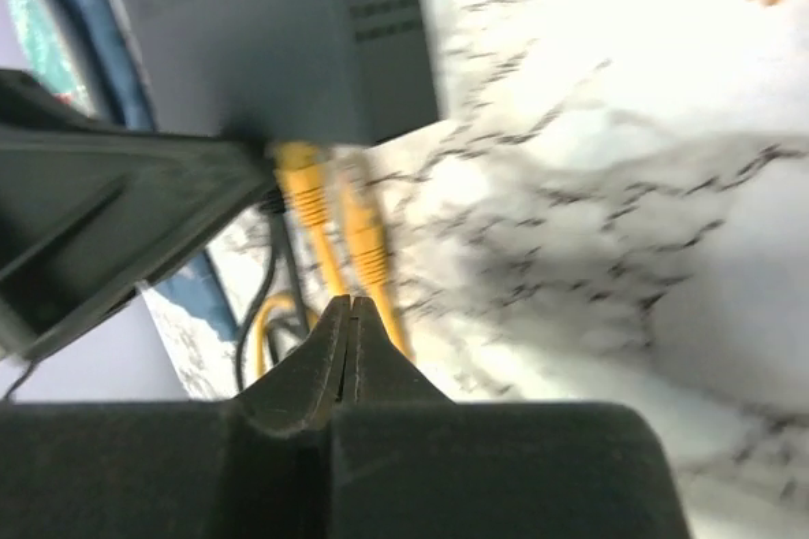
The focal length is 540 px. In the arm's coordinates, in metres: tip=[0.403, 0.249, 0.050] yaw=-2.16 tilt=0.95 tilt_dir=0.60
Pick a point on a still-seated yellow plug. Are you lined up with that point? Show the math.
Still-seated yellow plug: at (361, 211)
Going straight down, the gripper lands at: (433, 269)
Gap right in the image ≈ -0.026 m
Gap up in the image ≈ 0.012 m
Image right, in the arm's axes = (cos(yaw), sin(yaw)) = (cos(-2.16), sin(-2.16)) = (-0.556, -0.831)
Image up, in the arm's axes = (-sin(yaw), cos(yaw)) = (0.831, -0.556)
Move = gap right × image right + gap up × image up = -0.026 × (-0.556, -0.831) + 0.012 × (0.831, -0.556) = (0.024, 0.015) m
Target = tip + move = (0.403, 0.249) + (0.024, 0.015) = (0.427, 0.264) m
Length of the move = √(0.024² + 0.015²) = 0.028 m
Lined up (within 0.02 m)? 0.028 ≥ 0.02, so no
